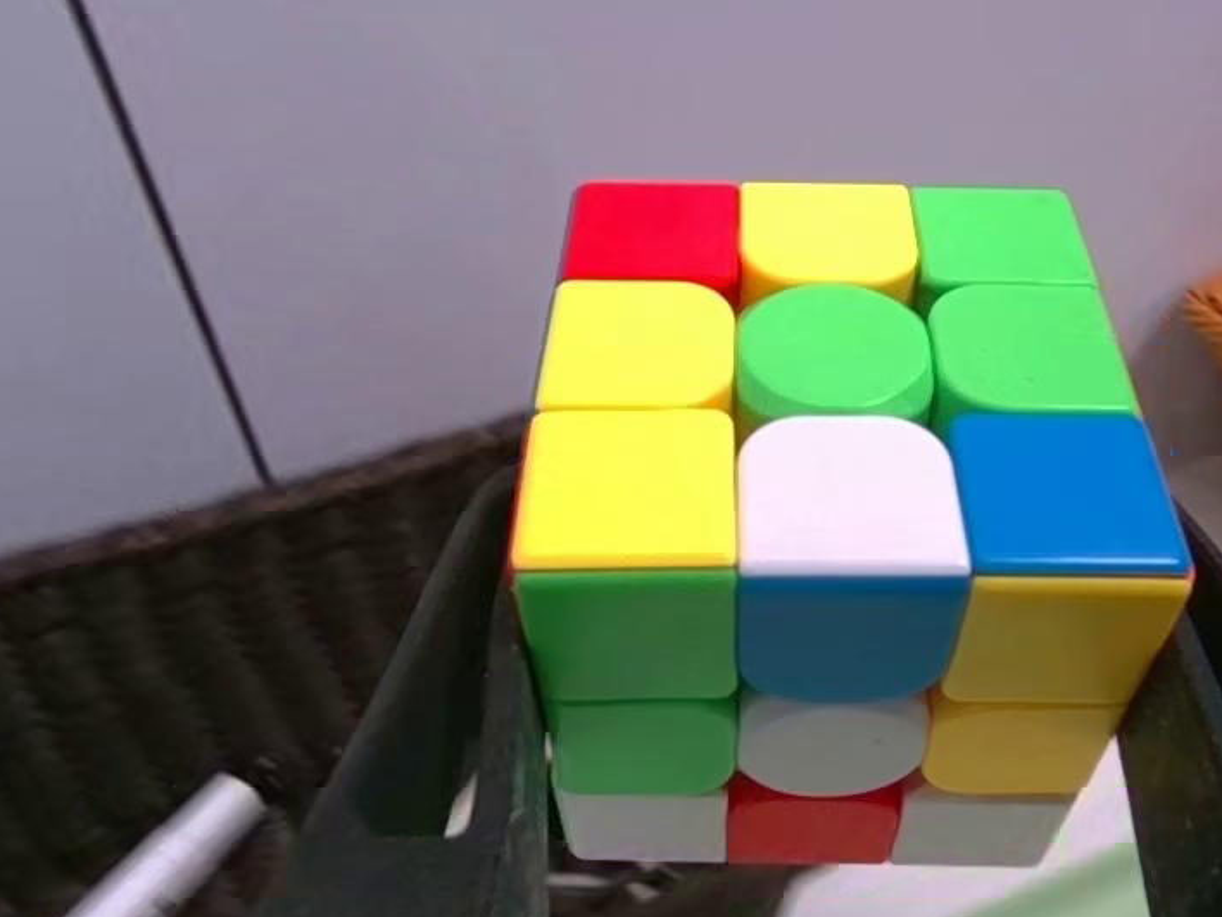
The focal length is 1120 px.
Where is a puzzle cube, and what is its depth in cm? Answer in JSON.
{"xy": [834, 489], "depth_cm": 9.4}
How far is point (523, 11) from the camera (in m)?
0.311
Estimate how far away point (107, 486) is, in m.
0.328
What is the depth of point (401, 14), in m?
0.301
